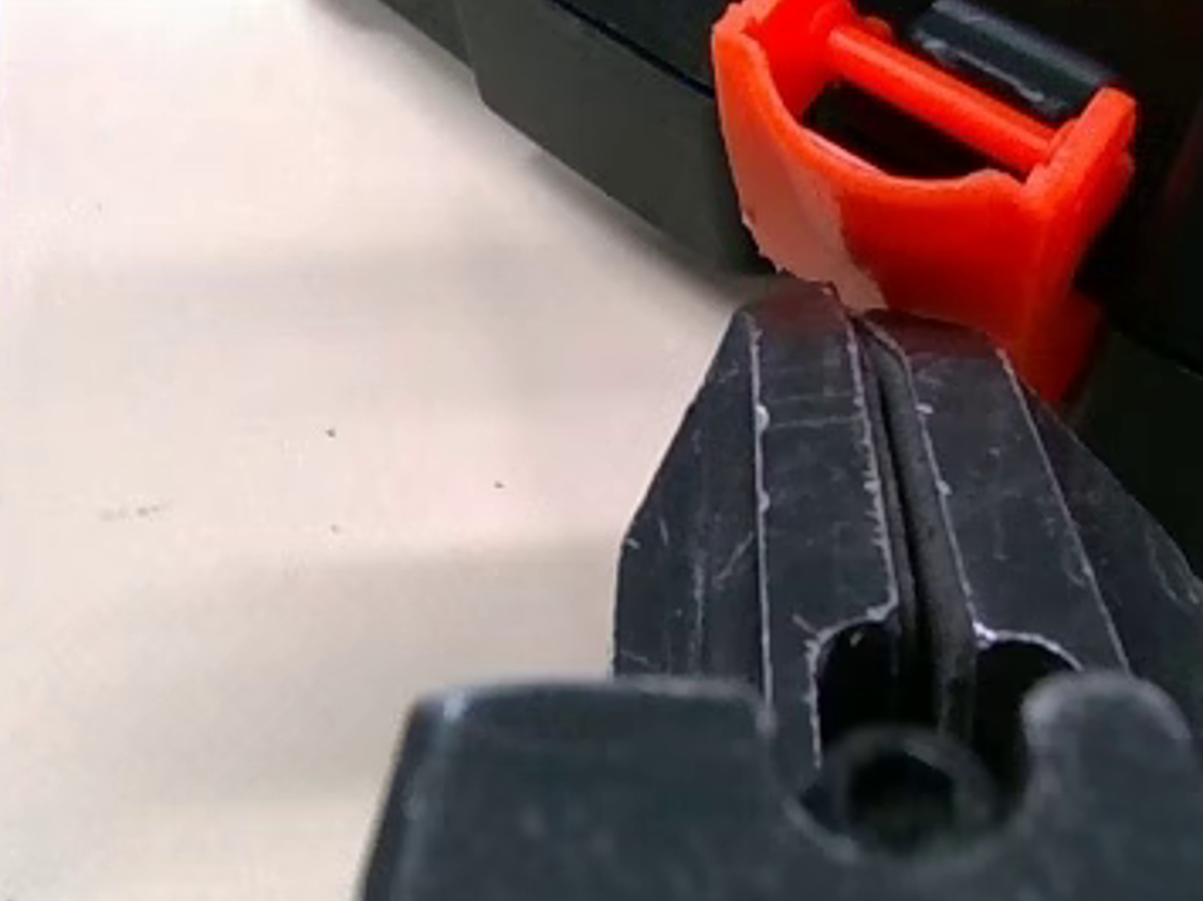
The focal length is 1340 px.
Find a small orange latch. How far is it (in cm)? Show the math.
Position in the image: (984, 245)
Endpoints: (715, 69), (1085, 247)
Size in pixels = √((1085 − 715)² + (247 − 69)²) = 411 px
True size ≈ 2.9 cm
Depth = focal length × true size / size in pixels = 1340 × 2.9 / 411 = 9.5 cm
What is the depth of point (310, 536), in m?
0.120
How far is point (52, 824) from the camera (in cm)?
10.1
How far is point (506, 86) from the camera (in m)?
0.146
